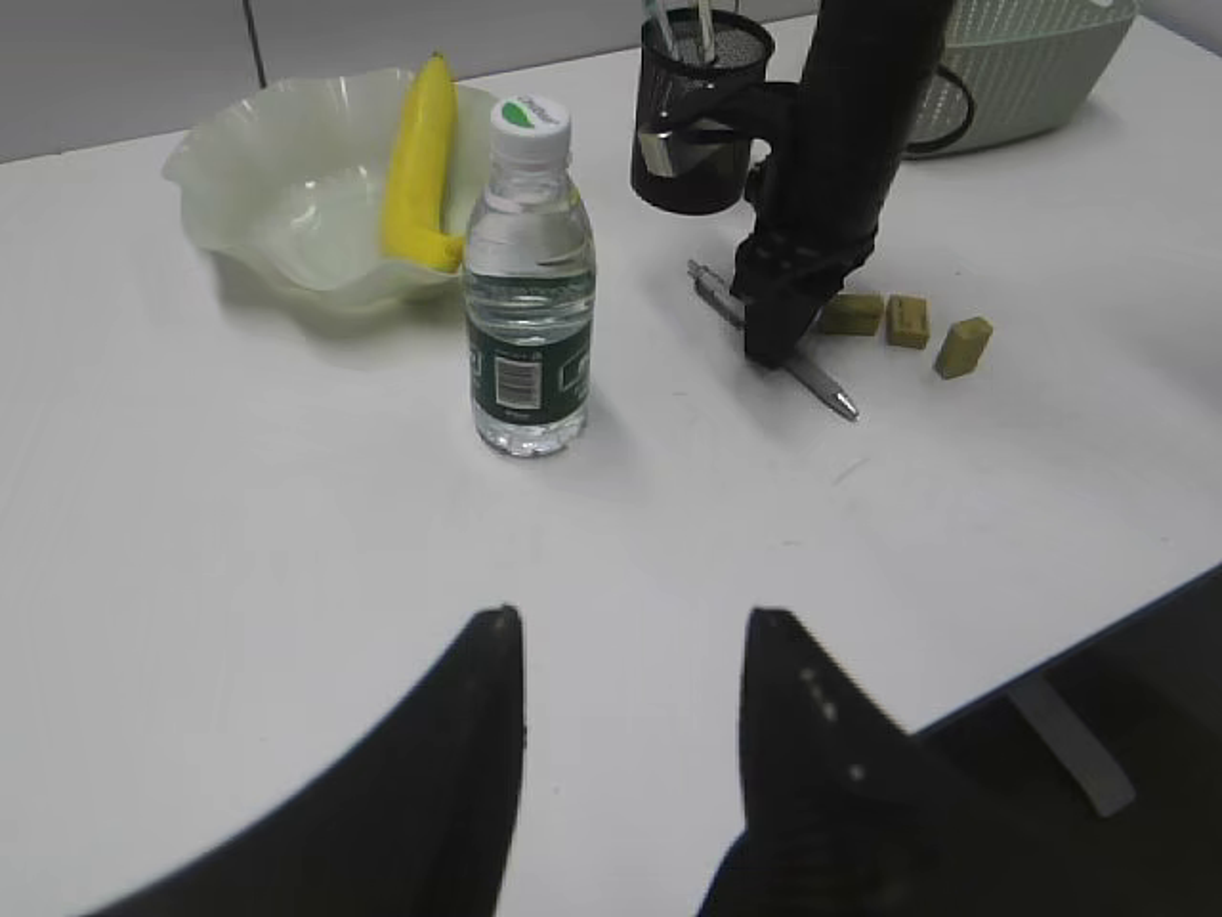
Operator: Suppose a toy car drives from the banana straight to the photo's left side. Does it have to cross the middle of the photo?
Robot: no
Operator: Moving the banana the least distance sideways to touch a side border, which border, right or left, would it touch?
Robot: left
